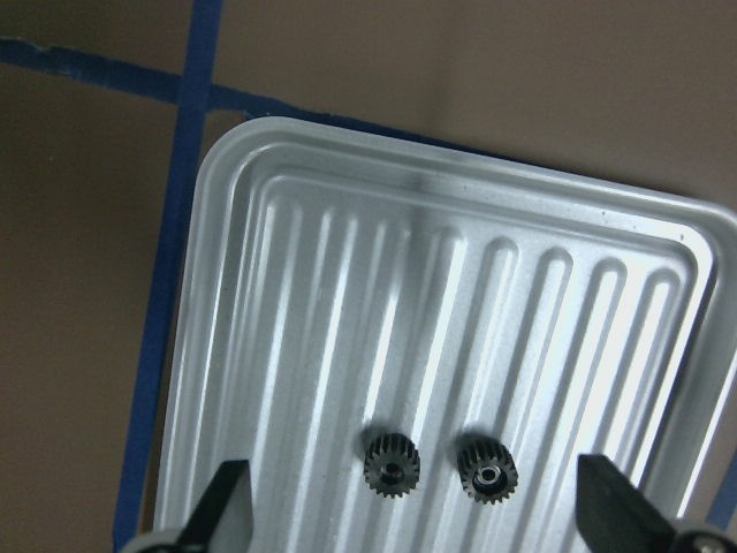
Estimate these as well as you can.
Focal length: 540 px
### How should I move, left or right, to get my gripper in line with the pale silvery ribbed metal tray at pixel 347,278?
left

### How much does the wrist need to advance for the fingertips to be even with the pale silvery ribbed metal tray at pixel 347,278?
0.045 m

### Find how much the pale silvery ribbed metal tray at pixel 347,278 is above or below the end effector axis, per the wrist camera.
up 0.052 m

